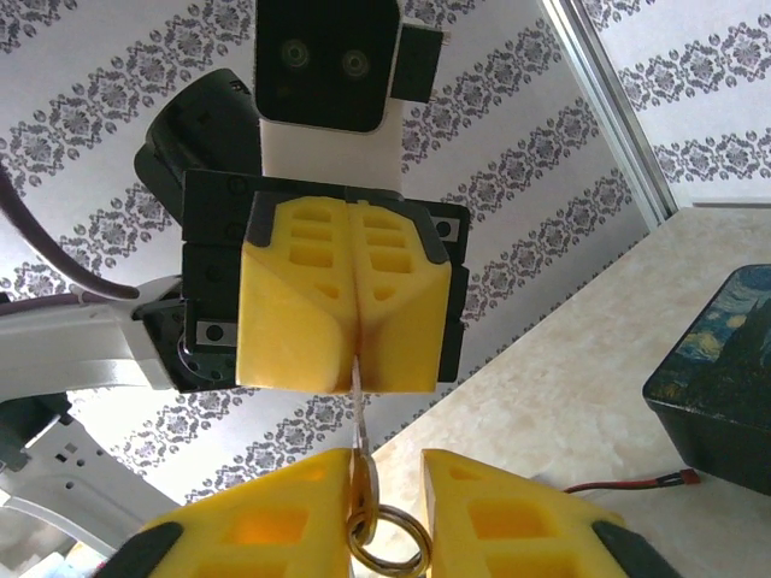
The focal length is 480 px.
> The painted box at (723, 349) lands on which side, right or left, if the image is flipped side-to-side?
left
> Which border of the image, right or left, is farther from the painted box at (723, 349)?
left
